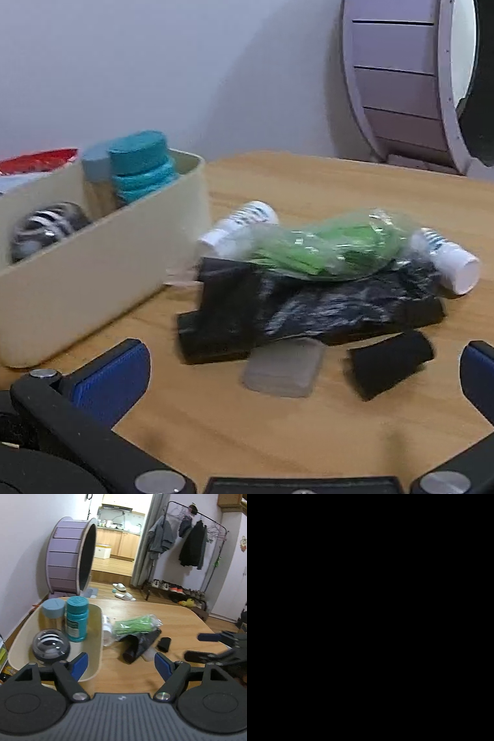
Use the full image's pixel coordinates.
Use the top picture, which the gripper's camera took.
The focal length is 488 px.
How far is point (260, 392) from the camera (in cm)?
23.8
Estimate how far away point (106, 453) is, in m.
0.065
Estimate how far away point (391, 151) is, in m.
1.325
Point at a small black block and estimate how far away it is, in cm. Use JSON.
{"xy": [389, 362], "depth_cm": 23.0}
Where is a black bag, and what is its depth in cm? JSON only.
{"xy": [324, 304], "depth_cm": 25.9}
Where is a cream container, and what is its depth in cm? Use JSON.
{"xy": [96, 278], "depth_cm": 27.9}
